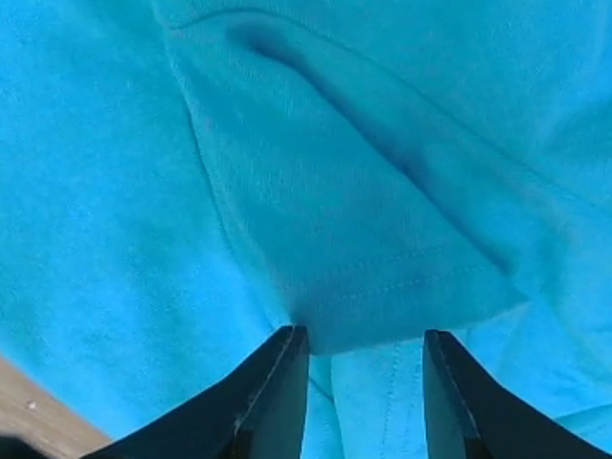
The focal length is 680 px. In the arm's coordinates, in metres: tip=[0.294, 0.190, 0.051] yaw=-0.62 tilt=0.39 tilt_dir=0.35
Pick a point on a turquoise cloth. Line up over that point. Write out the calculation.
Turquoise cloth: pixel (161, 104)
Going straight down, the gripper lands at: (356, 328)
Offset right in the picture ≈ -0.037 m
Offset up in the picture ≈ 0.045 m
Picture right, in the arm's axes = (cos(yaw), sin(yaw)) = (cos(-0.62), sin(-0.62)) = (0.814, -0.581)
Picture up, in the arm's axes = (-sin(yaw), cos(yaw)) = (0.581, 0.814)
Move = offset right * picture right + offset up * picture up = -0.037 * (0.814, -0.581) + 0.045 * (0.581, 0.814) = (-0.004, 0.058) m
New position = tip + move = (0.294, 0.190) + (-0.004, 0.058) = (0.290, 0.248) m
Distance to move = sqrt((-0.004)^2 + 0.058^2) = 0.058 m
Already lined up (within 0.02 m)? 0.058 >= 0.02, so no
